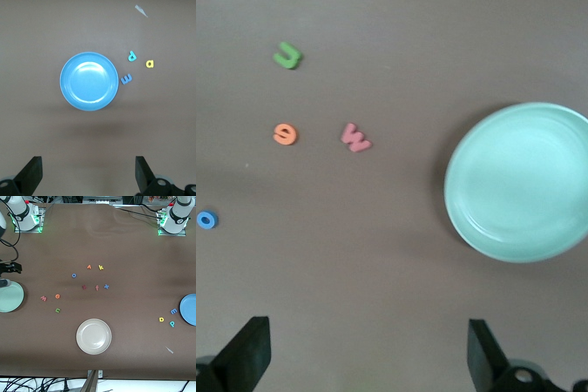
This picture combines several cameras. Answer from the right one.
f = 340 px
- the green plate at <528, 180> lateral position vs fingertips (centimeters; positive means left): -18.3
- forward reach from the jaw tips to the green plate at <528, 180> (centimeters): 26.5
